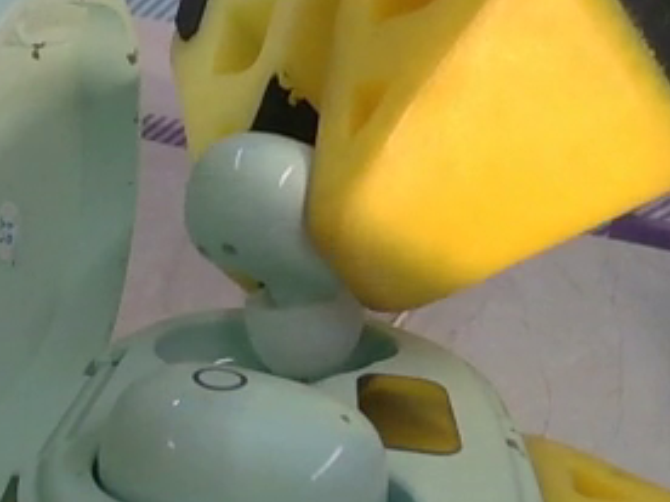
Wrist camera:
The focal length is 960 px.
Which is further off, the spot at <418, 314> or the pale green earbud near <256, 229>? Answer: the spot at <418, 314>
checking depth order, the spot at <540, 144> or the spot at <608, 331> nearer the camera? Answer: the spot at <540, 144>
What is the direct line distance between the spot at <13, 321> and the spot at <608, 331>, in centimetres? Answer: 55.3 centimeters
